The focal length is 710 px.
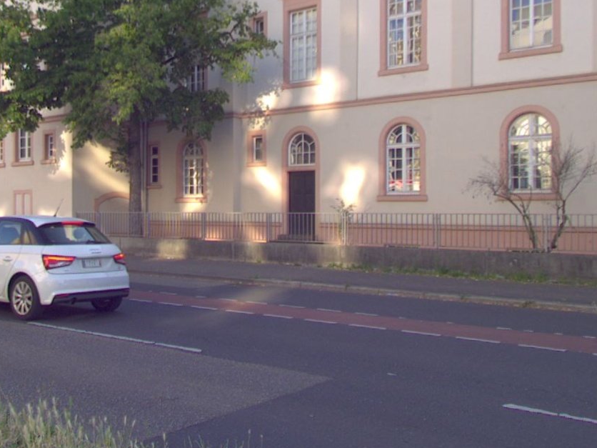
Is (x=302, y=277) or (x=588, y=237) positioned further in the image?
(x=588, y=237)

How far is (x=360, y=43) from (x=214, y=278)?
9896 millimetres

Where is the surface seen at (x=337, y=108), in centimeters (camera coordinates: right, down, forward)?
(118, -360, 2332)

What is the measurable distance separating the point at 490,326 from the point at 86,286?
18.6 ft

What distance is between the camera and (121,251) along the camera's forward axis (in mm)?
8945

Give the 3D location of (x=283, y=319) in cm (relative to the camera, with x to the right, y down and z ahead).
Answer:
(-25, 133, 1041)

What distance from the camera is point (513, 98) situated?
67.5ft

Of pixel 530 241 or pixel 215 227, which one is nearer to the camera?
pixel 530 241

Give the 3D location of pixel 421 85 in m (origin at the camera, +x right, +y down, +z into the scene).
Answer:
(3.53, -3.98, 21.96)

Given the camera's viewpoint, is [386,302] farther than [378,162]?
No

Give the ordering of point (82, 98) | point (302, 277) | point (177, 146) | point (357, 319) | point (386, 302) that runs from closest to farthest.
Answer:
point (357, 319), point (386, 302), point (302, 277), point (82, 98), point (177, 146)

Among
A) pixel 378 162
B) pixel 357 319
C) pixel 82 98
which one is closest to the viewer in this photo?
pixel 357 319

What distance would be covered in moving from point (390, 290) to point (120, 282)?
731 centimetres

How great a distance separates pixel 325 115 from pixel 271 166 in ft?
8.43

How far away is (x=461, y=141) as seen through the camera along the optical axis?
69.8 ft

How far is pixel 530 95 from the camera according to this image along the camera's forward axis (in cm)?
2031

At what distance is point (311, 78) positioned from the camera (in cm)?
2417

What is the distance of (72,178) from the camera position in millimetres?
24194

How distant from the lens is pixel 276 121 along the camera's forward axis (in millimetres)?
24559

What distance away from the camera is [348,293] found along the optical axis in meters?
15.0

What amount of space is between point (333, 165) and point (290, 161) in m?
1.79

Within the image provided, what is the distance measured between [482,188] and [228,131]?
28.8ft

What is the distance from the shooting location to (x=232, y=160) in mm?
25114
